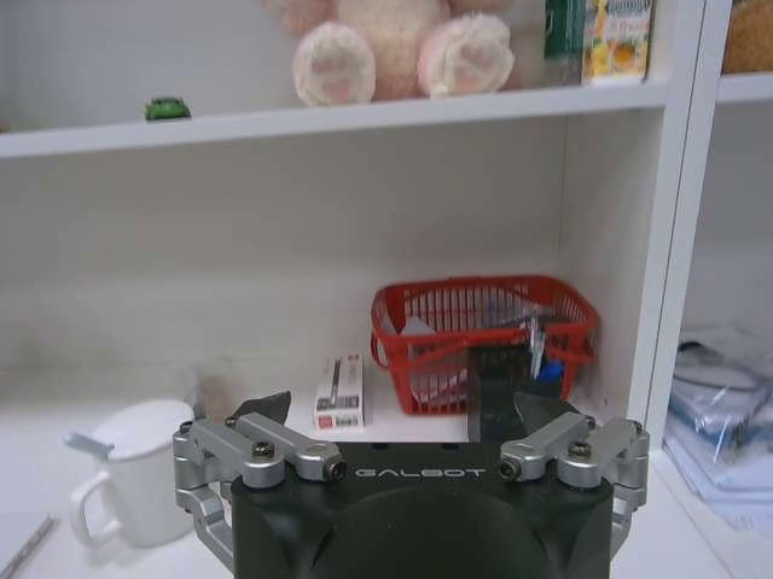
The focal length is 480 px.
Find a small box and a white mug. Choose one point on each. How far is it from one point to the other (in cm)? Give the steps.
Small box: pixel (339, 392), depth ≈ 57.9 cm
White mug: pixel (135, 479), depth ≈ 38.5 cm
Gap across the image ≈ 15.4 cm
Depth gap = 57.9 − 38.5 = 19.4 cm
Straight-line distance = √(gap across the image² + depth gap²) = √(15.4² + 19.4²) = 24.8 cm
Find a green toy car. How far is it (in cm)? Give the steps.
Position in the image: (167, 107)
Edges: (146, 110), (188, 106)
Size in the image = √((188 − 146)² + (110 − 106)²) = 42 px
Physical size ≈ 3.9 cm
Depth = focal length × physical size ÷ size in the image = 480 × 3.9 ÷ 42 = 44.6 cm
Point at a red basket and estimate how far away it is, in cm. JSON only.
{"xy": [428, 364], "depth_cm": 51.8}
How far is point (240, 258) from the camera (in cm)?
67.4
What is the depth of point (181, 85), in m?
0.596
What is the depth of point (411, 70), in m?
0.441
